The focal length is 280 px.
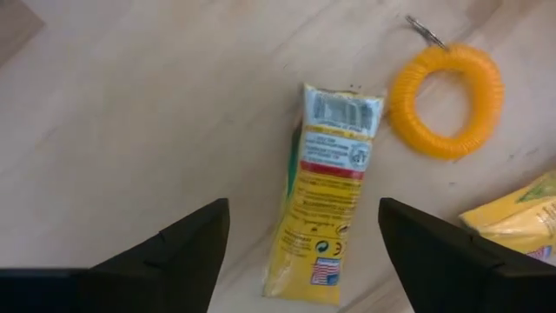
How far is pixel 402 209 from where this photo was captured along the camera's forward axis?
0.094m

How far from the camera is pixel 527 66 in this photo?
5.14 inches

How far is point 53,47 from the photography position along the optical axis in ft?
0.410

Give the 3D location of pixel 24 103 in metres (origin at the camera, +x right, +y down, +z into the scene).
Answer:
(-0.116, -0.025, 0.127)

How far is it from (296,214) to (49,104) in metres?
0.122

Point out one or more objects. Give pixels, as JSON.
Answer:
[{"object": "orange coil ring", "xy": [446, 101]}]

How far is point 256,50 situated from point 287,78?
0.061 ft

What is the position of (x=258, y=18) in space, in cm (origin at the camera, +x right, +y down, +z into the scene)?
(-1.0, -6.3, 12.6)

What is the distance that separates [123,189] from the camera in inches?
5.17

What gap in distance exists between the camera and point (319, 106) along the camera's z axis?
0.109m

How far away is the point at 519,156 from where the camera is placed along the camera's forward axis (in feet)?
0.440

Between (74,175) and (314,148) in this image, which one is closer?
(314,148)

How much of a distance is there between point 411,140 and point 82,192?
0.507 ft

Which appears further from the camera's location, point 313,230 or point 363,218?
point 363,218

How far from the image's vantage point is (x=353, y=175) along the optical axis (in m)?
0.112

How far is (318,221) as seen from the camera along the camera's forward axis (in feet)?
0.373

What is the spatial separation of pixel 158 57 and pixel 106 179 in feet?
0.201
